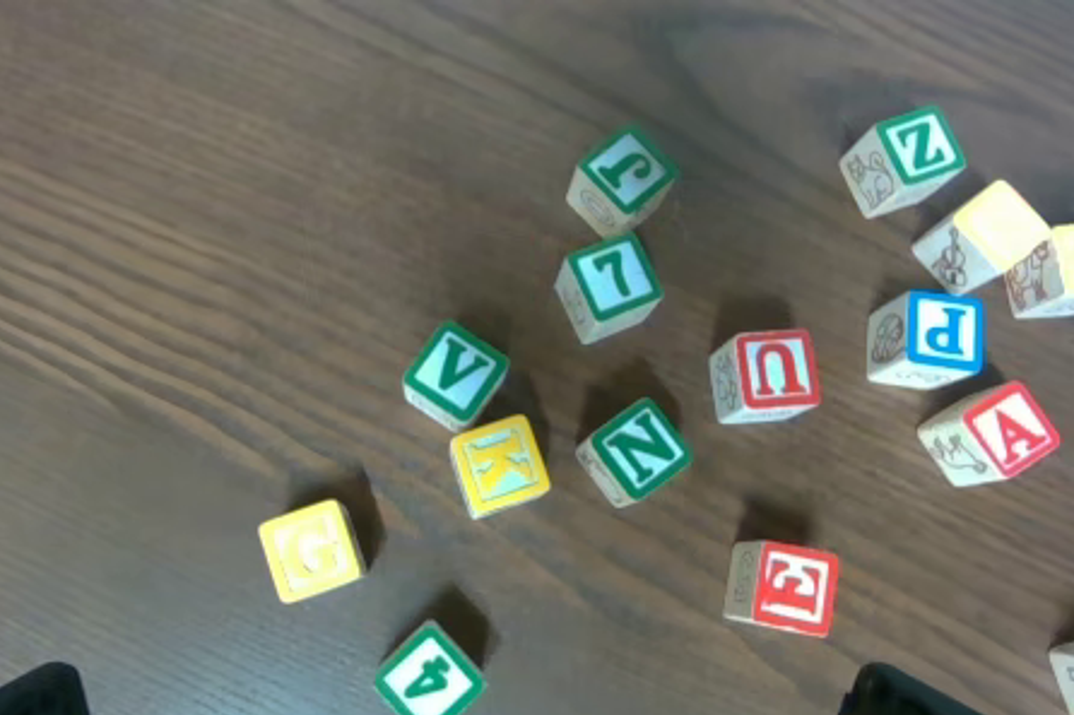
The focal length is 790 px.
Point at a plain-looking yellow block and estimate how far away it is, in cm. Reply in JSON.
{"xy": [304, 538], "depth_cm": 28.2}
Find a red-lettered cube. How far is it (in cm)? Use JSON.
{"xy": [781, 588], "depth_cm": 28.3}
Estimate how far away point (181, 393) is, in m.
0.320
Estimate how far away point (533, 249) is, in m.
0.335
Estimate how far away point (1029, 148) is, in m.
0.350
